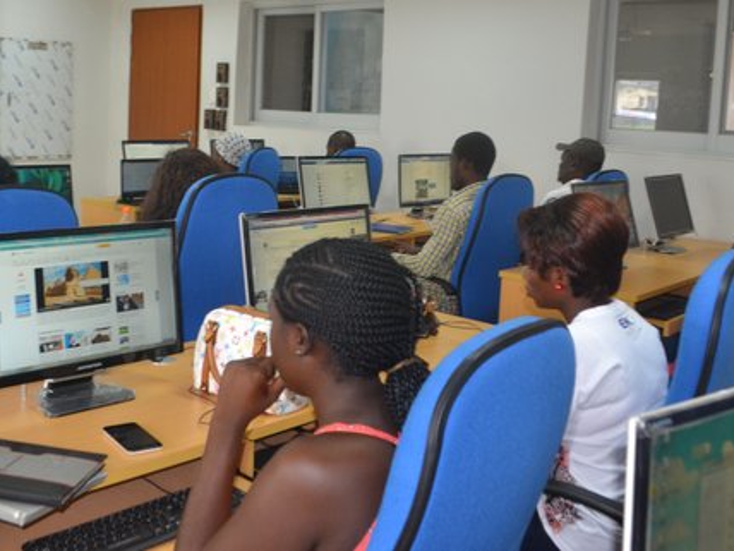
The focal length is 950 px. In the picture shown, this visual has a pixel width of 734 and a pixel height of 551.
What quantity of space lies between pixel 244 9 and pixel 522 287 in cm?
555

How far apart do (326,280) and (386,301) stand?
9cm

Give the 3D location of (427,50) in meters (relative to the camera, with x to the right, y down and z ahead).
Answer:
(0.46, -1.70, 7.15)

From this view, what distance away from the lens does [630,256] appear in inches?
192

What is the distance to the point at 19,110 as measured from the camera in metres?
9.00

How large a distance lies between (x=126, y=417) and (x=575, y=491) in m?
0.95

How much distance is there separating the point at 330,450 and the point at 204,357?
98 centimetres

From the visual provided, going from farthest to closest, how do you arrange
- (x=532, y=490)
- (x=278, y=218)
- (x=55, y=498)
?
(x=278, y=218) > (x=55, y=498) > (x=532, y=490)

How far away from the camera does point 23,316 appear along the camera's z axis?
2.01 m

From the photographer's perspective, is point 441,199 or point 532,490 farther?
point 441,199

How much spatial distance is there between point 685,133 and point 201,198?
4081 mm

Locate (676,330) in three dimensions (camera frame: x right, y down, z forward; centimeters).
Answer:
(131, 23, 400)

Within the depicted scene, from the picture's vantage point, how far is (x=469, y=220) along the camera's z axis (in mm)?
4141

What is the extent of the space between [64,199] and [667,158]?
4.33m

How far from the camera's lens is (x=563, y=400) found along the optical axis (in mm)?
1261

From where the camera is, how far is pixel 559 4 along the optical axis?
6.28m

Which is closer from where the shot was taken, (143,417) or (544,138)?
(143,417)

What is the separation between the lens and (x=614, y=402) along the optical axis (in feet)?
6.19

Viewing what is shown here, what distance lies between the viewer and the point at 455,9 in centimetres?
693

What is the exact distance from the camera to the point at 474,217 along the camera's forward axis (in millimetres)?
4058

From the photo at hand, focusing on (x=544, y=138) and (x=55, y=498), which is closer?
(x=55, y=498)

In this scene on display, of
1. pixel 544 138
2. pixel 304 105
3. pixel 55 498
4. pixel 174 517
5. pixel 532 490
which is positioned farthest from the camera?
pixel 304 105

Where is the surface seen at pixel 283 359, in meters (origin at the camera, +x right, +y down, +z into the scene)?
(-0.12, 0.13, 1.41)
